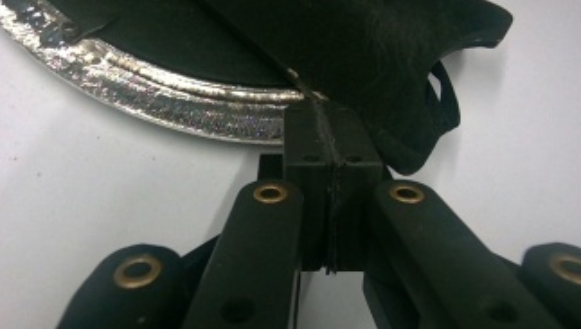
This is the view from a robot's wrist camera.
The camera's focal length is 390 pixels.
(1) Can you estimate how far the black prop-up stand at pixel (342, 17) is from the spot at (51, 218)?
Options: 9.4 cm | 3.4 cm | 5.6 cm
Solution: 9.4 cm
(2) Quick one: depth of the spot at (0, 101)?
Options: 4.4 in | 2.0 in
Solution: 4.4 in
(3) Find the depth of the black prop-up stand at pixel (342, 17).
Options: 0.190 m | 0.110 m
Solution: 0.110 m
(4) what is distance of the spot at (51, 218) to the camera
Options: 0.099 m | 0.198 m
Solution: 0.099 m
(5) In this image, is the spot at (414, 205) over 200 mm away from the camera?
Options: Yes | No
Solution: No
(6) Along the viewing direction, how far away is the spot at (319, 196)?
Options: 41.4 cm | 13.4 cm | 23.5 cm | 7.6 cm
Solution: 7.6 cm
